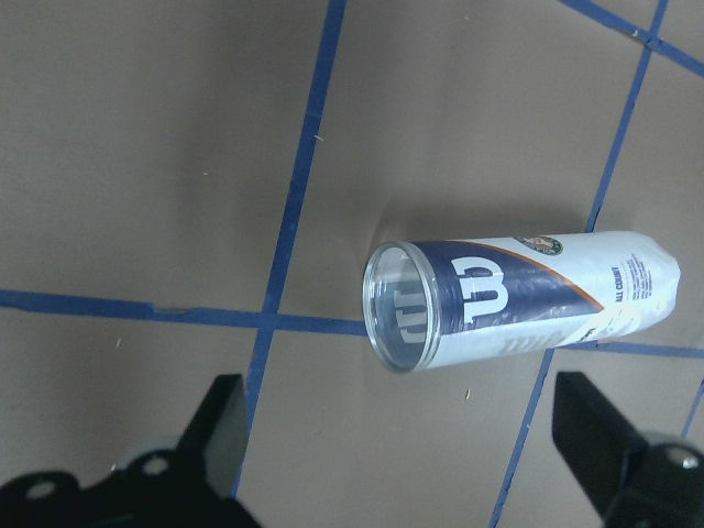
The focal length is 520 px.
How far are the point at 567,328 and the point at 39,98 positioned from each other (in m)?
0.30

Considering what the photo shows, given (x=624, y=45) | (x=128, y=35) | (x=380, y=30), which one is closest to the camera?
(x=128, y=35)

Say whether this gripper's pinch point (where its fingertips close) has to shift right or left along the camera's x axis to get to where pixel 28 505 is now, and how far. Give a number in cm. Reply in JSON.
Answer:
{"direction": "left", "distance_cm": 6.9}

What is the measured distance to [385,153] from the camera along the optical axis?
1.001ft

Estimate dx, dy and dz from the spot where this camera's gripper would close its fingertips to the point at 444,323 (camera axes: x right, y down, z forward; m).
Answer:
(0.031, -0.007, 0.103)

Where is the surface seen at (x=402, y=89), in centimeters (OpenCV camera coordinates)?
(2.4, -10.0, 29.9)

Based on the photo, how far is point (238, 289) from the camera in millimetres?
288

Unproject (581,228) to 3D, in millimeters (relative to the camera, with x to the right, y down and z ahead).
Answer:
(168, -26, 393)

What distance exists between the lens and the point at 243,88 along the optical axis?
0.26 m

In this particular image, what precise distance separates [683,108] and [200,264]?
38.7cm

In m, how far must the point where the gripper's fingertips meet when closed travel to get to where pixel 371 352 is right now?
0.18

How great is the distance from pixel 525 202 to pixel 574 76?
0.09 metres

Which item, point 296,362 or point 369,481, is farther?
point 369,481

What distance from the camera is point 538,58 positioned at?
335 millimetres

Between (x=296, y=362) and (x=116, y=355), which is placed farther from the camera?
(x=296, y=362)

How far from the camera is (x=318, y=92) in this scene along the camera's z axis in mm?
279

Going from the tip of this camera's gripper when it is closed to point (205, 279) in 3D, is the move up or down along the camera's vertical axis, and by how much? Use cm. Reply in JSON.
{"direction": "up", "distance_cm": 2.9}

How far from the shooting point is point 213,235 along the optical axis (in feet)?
0.90

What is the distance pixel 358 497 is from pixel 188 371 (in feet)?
0.54

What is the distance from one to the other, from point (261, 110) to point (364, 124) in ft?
0.20

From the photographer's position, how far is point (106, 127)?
240 millimetres

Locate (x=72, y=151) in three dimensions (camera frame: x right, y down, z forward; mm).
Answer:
(-133, -51, 236)

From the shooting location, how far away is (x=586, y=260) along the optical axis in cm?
31.8

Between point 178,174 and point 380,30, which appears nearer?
point 178,174

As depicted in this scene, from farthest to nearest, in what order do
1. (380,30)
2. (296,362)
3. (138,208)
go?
(296,362) → (380,30) → (138,208)

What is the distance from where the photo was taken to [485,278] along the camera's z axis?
277 millimetres

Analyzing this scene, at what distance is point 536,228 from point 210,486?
31.7cm
